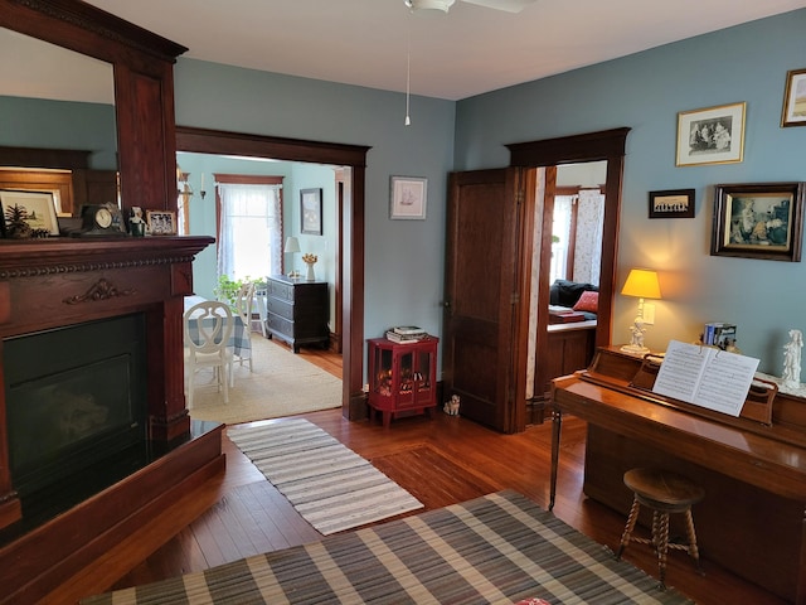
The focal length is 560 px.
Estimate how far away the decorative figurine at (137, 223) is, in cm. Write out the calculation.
Edges: (137, 206), (137, 236)
Real size ≈ 17.5 cm
Size in the image = 236 - 206 = 30 px
Depth = focal length × real size / size in the image = 560 × 17.5 / 30 = 326.7 cm
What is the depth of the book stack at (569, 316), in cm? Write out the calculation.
Edges: (548, 315), (584, 315)
Real size ≈ 36.6 cm
Size in the image = 584 - 548 = 36 px
Depth = focal length × real size / size in the image = 560 × 36.6 / 36 = 569.3 cm
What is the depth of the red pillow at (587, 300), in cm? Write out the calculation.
Edges: (572, 308), (597, 308)
Real size ≈ 30.5 cm
Size in the image = 597 - 572 = 25 px
Depth = focal length × real size / size in the image = 560 × 30.5 / 25 = 683.2 cm
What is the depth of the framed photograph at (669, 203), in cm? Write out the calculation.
Edges: (648, 204), (695, 203)
Real size ≈ 27.9 cm
Size in the image = √((695 - 648)² + (204 - 203)²) = 47 px
Depth = focal length × real size / size in the image = 560 × 27.9 / 47 = 332.4 cm
